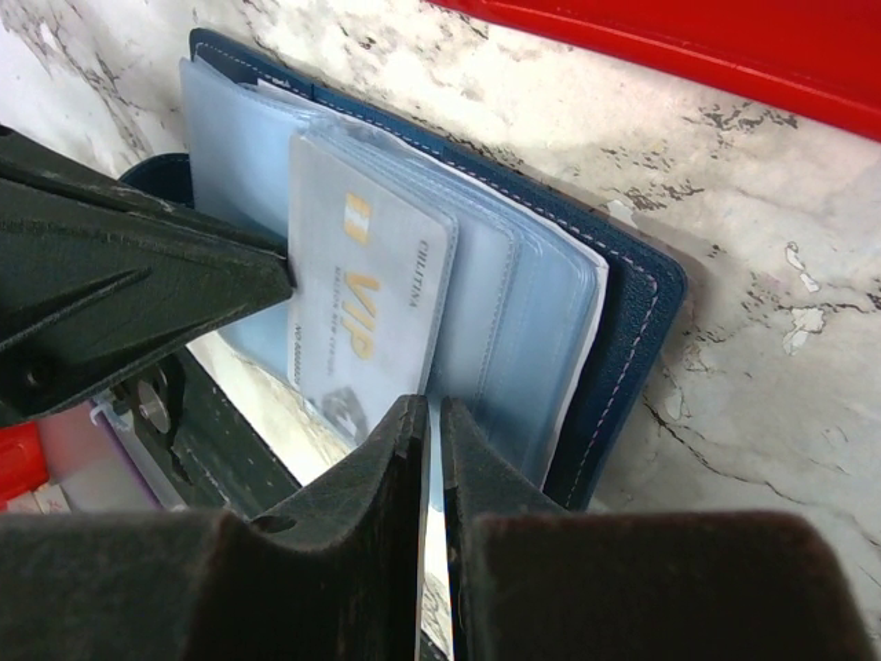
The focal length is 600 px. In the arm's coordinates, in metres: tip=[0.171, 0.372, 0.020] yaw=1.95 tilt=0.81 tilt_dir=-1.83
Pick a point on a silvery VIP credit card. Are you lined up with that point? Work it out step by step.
Silvery VIP credit card: pixel (369, 247)
Spot straight below the gripper: (461, 393)
Offset right in the picture ~ -0.017 m
Offset up in the picture ~ 0.039 m
Picture right, in the arm's axes = (cos(yaw), sin(yaw)) = (cos(1.95), sin(1.95)) = (-0.370, 0.929)
Picture up, in the arm's axes = (-sin(yaw), cos(yaw)) = (-0.929, -0.370)
Move = offset right * picture right + offset up * picture up = -0.017 * (-0.370, 0.929) + 0.039 * (-0.929, -0.370) = (-0.030, -0.030) m
Target = tip + move = (0.171, 0.372) + (-0.030, -0.030) = (0.141, 0.342) m
Distance to move = sqrt((-0.030)**2 + (-0.030)**2) = 0.042 m
Lined up (within 0.02 m)? 0.042 >= 0.02, so no
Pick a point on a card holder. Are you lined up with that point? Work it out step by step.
Card holder: pixel (644, 281)
Spot straight below the gripper: (461, 393)
Offset right in the picture ~ 0.048 m
Offset up in the picture ~ 0.043 m
Picture right, in the arm's axes = (cos(yaw), sin(yaw)) = (cos(1.95), sin(1.95)) = (-0.370, 0.929)
Picture up, in the arm's axes = (-sin(yaw), cos(yaw)) = (-0.929, -0.370)
Move = offset right * picture right + offset up * picture up = 0.048 * (-0.370, 0.929) + 0.043 * (-0.929, -0.370) = (-0.058, 0.029) m
Target = tip + move = (0.171, 0.372) + (-0.058, 0.029) = (0.113, 0.401) m
Distance to move = sqrt((-0.058)**2 + 0.029**2) = 0.065 m
Lined up (within 0.02 m)? 0.065 >= 0.02, so no
